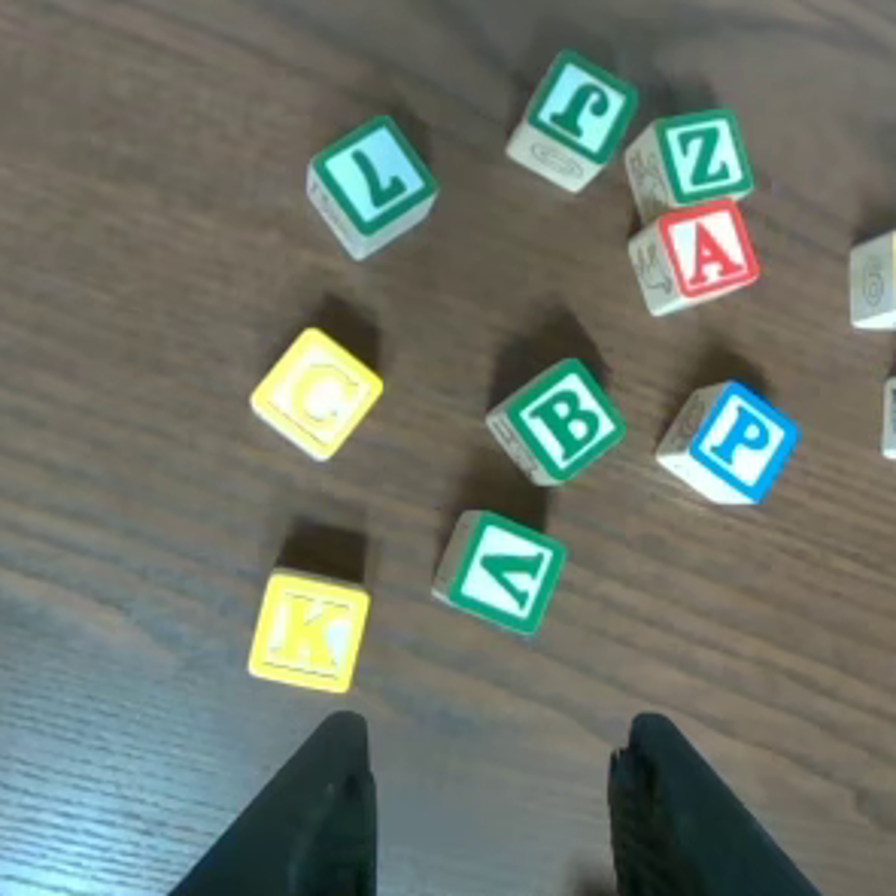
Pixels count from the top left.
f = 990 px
Input: If you traced a finger across the picture starting from its right side, would it hit the green-faced cube at x=369, y=177 after the red-faced cube at x=694, y=253?
Output: yes
Input: If a laser pointer's dot moved from the red-faced cube at x=694, y=253 to the yellow cube at x=320, y=387 on a screen displaying this picture, would it travel right or left?
Output: left
